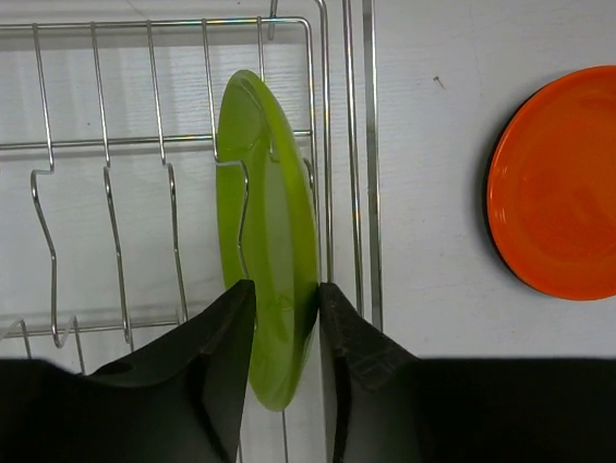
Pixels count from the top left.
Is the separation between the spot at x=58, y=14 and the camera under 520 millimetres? yes
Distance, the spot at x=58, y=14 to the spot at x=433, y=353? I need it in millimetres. ~322 millimetres
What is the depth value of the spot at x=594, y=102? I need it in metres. ~0.282 metres
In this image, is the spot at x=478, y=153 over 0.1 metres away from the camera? yes
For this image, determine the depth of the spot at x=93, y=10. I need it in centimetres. ~24.9 centimetres
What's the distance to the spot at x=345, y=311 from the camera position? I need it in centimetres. ~11.1 centimetres
